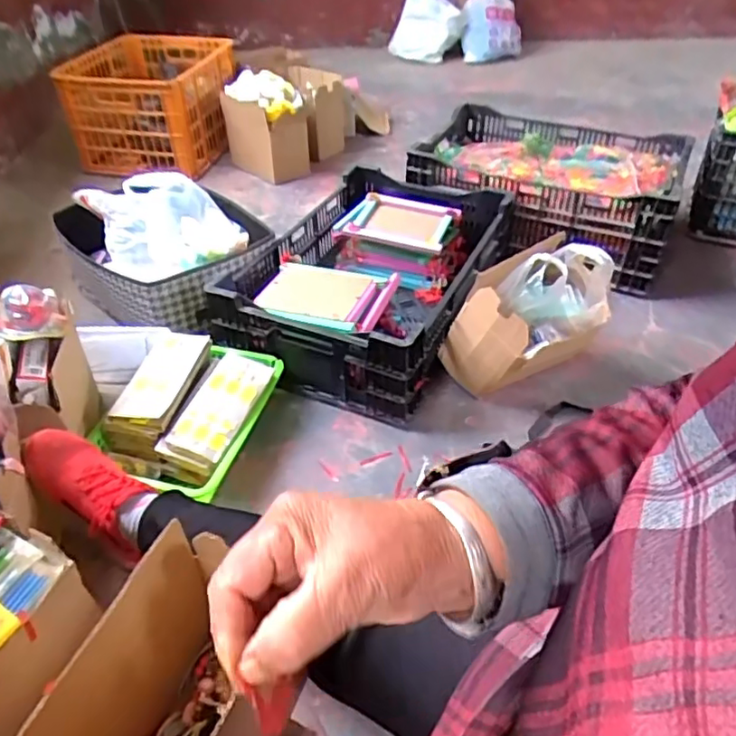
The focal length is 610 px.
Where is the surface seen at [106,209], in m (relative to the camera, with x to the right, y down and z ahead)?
(-0.590, -0.358, 1.373)

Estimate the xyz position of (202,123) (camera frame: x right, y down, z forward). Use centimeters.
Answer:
(-57.3, -84.9, 211.3)

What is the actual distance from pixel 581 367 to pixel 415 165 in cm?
61.9

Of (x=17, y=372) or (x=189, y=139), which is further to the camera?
(x=189, y=139)

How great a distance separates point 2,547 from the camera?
2.160 feet

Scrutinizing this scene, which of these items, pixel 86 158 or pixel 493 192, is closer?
pixel 493 192

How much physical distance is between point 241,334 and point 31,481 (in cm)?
43.4

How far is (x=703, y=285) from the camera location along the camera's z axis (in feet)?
4.629

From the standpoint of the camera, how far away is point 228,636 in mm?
245

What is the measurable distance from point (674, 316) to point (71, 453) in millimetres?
1202

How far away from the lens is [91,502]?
81.8 cm

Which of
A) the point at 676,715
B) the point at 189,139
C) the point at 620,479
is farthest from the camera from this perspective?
the point at 189,139

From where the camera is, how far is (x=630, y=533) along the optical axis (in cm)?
24.7

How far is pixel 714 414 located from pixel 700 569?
0.060 m

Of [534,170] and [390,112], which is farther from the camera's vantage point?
[390,112]

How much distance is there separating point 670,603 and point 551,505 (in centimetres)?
8.6

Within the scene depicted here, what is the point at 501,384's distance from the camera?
1115mm

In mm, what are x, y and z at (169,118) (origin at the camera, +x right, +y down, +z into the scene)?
(-654, -821, 2006)

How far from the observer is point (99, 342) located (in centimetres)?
118.0

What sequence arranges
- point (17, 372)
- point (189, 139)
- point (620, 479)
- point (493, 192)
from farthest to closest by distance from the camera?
point (189, 139), point (493, 192), point (17, 372), point (620, 479)

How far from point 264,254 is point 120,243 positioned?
0.350 metres

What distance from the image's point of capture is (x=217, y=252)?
4.216 ft

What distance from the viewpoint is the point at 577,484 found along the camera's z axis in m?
0.303
